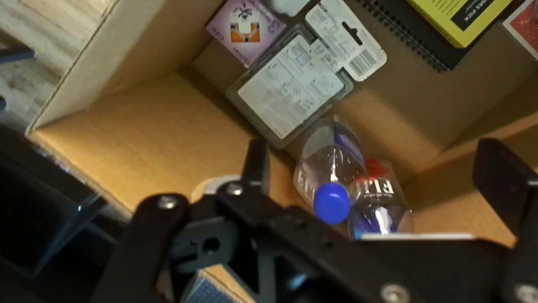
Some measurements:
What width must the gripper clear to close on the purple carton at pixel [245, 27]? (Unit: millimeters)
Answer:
62 mm wide.
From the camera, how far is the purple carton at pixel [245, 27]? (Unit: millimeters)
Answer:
About 394 mm from the camera.
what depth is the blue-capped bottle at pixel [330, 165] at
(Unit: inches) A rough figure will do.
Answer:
Roughly 14 in.
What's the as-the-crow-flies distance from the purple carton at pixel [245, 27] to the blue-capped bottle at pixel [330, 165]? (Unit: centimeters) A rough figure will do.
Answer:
Around 17 cm, point to point.
